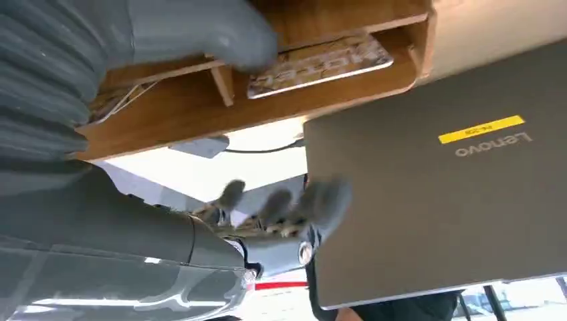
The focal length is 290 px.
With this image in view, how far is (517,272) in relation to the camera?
194mm

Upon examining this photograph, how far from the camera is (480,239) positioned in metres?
0.217

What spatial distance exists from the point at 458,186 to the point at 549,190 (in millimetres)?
61

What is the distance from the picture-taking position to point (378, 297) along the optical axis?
0.704ft

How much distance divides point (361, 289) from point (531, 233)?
0.424ft

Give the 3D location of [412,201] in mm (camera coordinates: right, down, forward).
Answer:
(115, 35, 259)

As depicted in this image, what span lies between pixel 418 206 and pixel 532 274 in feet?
0.284

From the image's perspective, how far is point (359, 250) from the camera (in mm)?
246

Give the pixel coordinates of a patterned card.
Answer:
[320,65]

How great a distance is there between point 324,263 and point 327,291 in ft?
0.077

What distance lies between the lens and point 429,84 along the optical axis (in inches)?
14.31

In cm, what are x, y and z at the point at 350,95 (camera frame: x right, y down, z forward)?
(3.3, -3.4, 14.7)

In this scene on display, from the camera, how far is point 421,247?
0.229 metres

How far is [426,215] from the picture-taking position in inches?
9.67

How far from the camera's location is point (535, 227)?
0.209 metres
